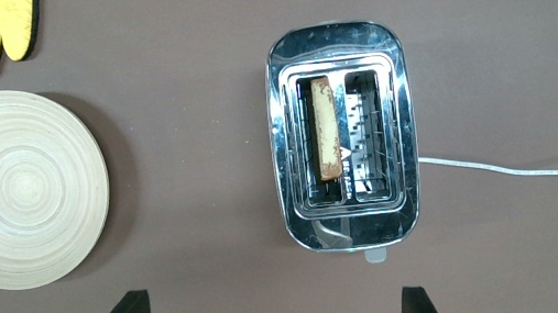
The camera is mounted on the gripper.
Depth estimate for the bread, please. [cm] 44.8 cm
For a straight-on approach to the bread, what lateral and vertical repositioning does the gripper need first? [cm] 3.4 cm right, 4.1 cm up
